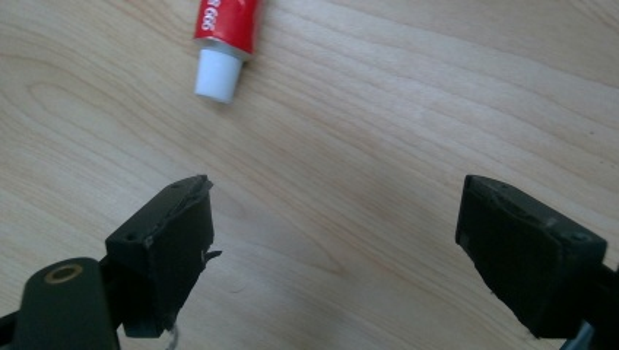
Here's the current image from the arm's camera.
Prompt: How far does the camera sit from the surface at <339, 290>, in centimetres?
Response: 13.9

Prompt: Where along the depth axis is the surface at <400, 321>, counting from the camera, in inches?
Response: 5.5

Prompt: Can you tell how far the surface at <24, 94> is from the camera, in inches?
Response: 5.1

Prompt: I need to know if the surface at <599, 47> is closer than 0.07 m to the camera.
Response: no

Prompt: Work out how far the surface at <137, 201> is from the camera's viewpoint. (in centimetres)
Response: 13.5

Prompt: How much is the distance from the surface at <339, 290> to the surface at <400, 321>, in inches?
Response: 1.2

